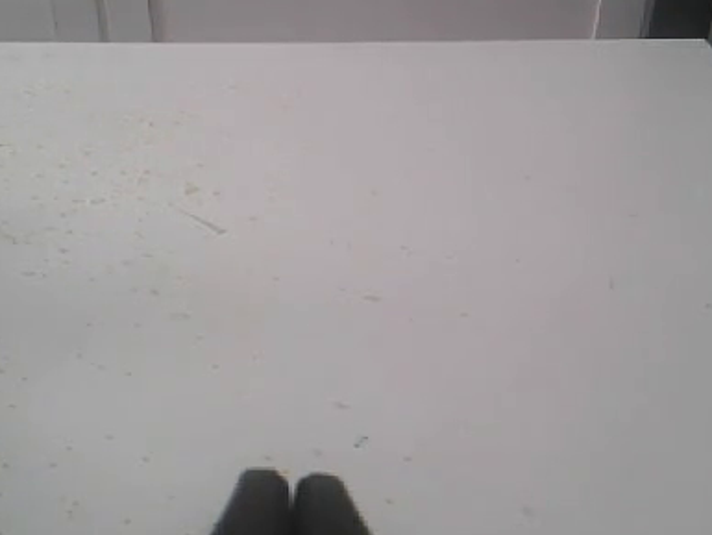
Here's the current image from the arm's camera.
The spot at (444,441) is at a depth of 13.8 inches.
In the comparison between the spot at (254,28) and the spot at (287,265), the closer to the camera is the spot at (287,265).
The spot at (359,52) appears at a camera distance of 26.5 inches.
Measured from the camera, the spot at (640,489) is 13.1 inches away.
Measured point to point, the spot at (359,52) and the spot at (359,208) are 8.7 inches apart.
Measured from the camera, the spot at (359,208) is 19.4 inches away.
